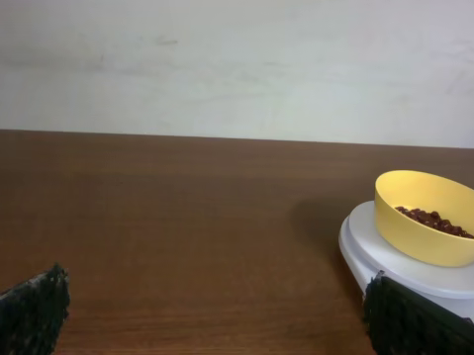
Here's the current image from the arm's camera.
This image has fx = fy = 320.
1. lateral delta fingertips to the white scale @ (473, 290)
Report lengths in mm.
right by 226
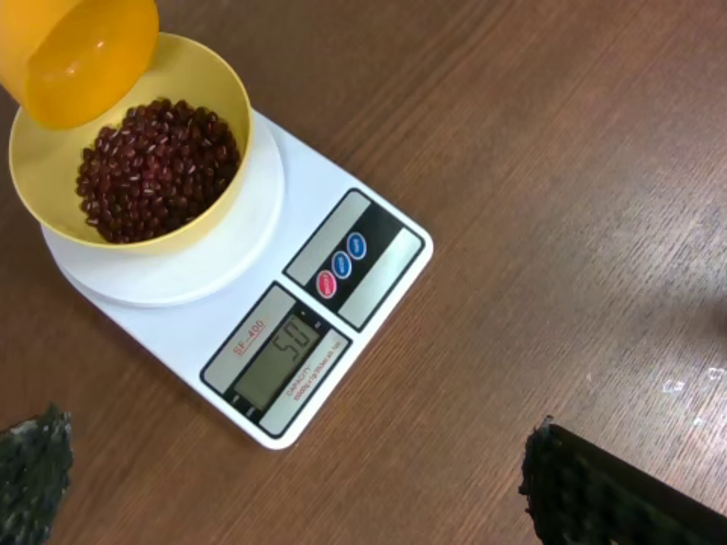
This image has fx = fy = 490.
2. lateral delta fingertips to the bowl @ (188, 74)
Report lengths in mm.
left by 63
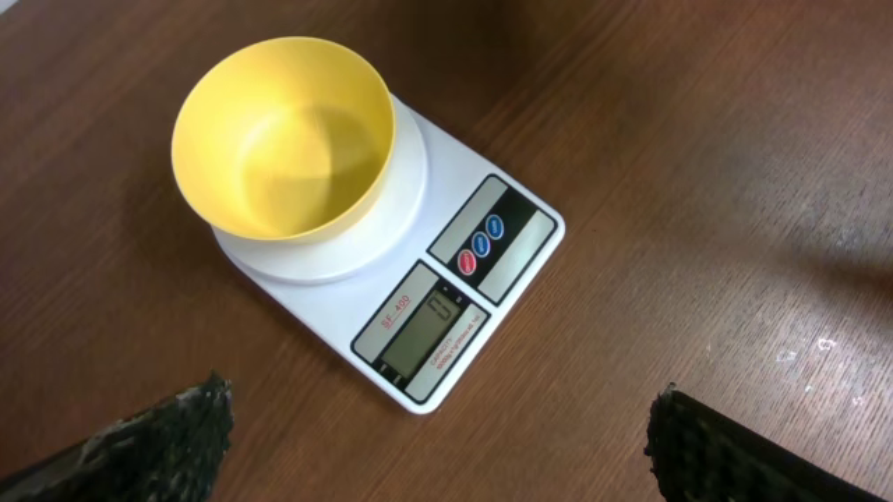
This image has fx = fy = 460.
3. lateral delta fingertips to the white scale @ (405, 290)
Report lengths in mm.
left by 25
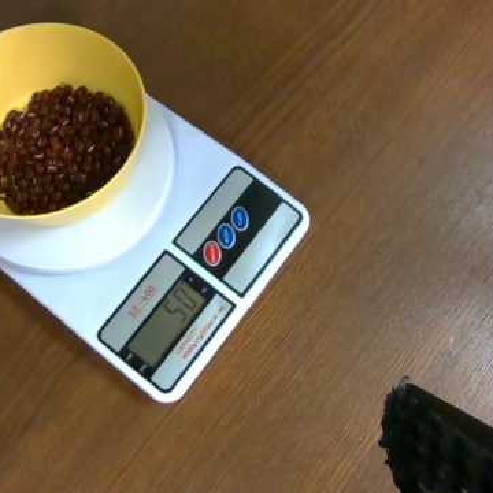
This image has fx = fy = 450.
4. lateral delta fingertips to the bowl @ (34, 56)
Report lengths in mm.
left by 91
